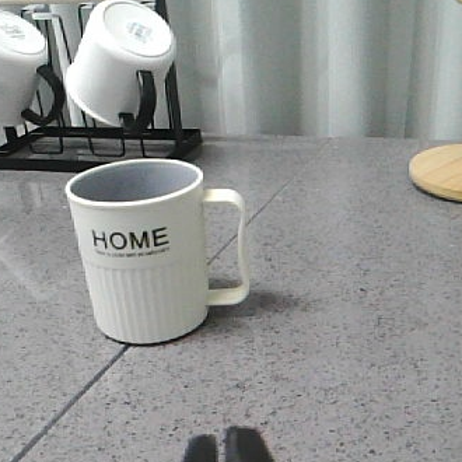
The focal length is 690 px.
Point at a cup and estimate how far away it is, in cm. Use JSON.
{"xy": [137, 214], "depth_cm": 38.6}
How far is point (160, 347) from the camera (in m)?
0.43
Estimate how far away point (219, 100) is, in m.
0.83
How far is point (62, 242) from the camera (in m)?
0.59
